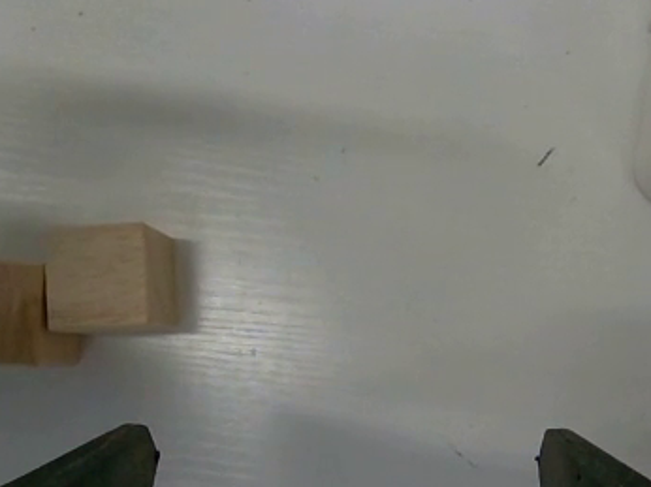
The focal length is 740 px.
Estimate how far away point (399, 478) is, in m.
0.23
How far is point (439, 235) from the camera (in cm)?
23.5
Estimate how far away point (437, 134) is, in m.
0.23
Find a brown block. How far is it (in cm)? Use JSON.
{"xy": [111, 275], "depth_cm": 20.7}
